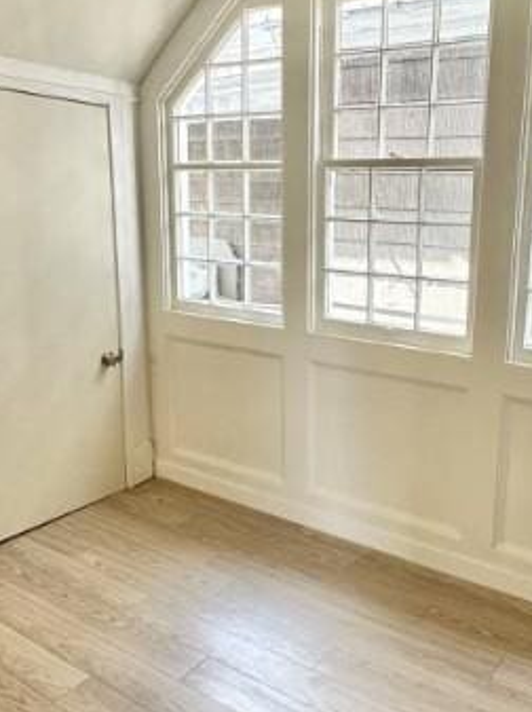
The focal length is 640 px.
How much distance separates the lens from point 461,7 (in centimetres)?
213

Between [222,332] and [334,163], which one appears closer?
[334,163]

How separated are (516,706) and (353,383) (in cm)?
130

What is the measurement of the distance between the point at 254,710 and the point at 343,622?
1.52ft

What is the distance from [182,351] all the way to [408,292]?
1.28m

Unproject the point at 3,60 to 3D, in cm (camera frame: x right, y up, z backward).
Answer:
(-96, 114, -267)

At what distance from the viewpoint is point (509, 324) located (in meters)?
2.14

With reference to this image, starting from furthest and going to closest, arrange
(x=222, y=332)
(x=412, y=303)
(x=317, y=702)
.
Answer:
(x=222, y=332)
(x=412, y=303)
(x=317, y=702)

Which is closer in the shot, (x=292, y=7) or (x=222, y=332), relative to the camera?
(x=292, y=7)

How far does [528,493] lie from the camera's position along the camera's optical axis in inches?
86.5

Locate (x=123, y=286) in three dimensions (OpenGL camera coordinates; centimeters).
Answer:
(-63, 34, -322)

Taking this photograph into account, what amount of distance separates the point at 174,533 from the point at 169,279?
1.19m

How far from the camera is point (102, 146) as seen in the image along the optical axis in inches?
119

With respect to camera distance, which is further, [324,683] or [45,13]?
[45,13]

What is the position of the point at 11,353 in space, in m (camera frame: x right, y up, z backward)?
(-1.00, 0.01, -2.91)

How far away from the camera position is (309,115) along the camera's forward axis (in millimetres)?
2546

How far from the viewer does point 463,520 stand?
239 cm

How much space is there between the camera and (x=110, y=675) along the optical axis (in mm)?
2117

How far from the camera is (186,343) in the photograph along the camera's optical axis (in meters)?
3.24

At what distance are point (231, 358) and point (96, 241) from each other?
2.61 feet

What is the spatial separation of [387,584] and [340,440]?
0.61m

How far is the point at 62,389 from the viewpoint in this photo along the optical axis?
3.10 m

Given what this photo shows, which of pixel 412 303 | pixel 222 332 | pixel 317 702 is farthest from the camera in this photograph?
pixel 222 332
